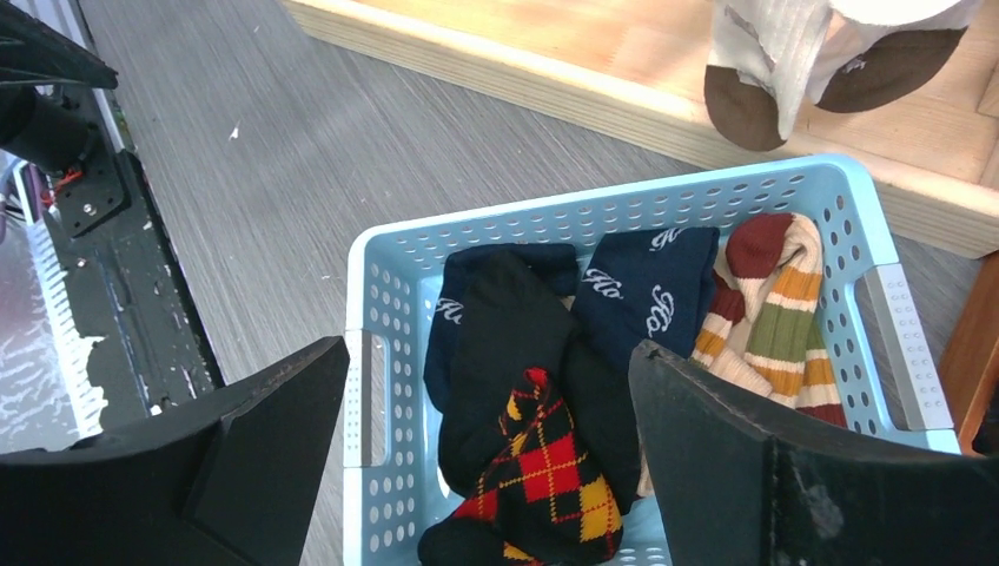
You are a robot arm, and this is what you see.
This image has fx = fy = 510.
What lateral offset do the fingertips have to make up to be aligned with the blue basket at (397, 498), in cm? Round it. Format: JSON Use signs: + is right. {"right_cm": -6}
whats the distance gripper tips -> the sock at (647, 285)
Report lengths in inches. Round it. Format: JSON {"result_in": 7}
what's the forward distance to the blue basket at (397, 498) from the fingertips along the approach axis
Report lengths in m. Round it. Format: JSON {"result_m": 0.02}
